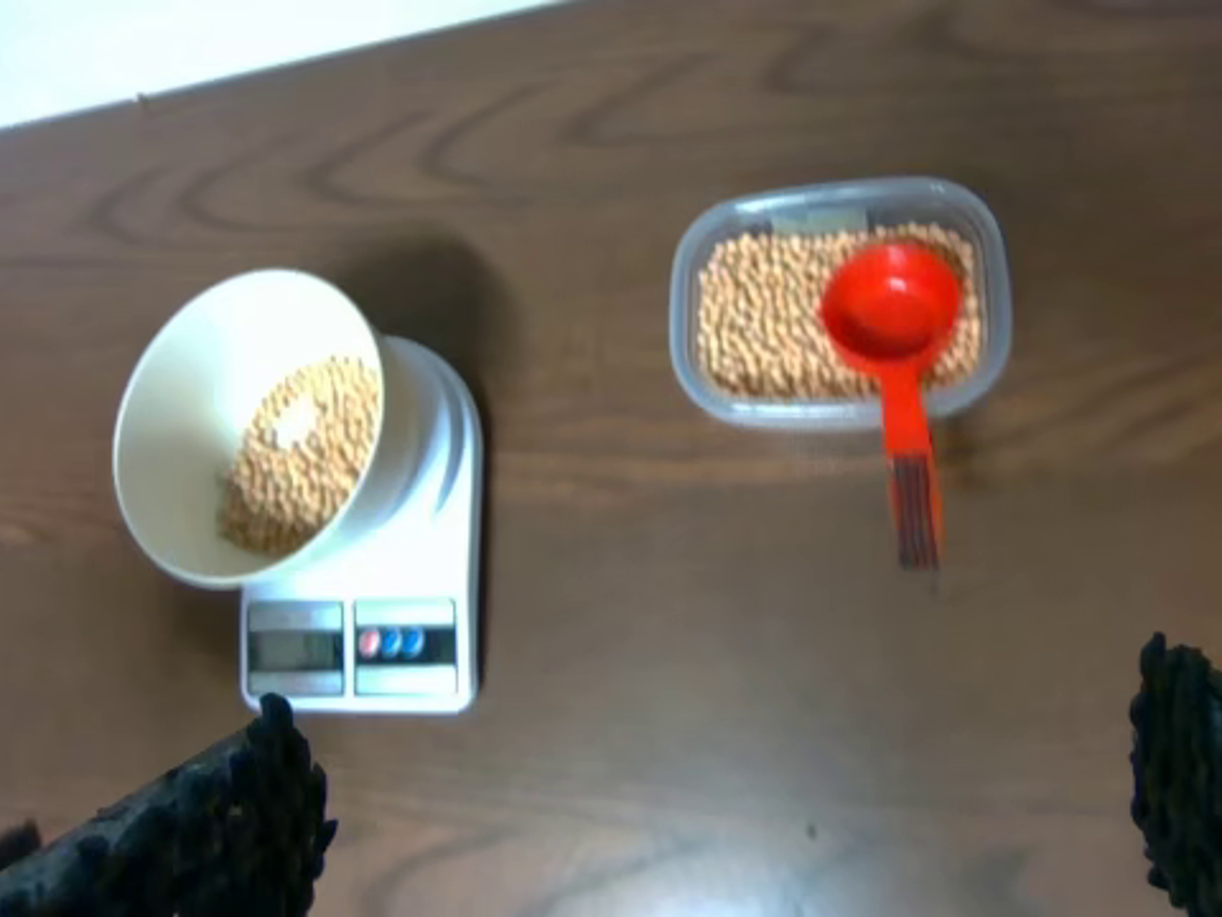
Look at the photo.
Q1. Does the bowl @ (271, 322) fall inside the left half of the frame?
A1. yes

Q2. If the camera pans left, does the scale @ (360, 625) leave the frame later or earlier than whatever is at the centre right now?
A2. later

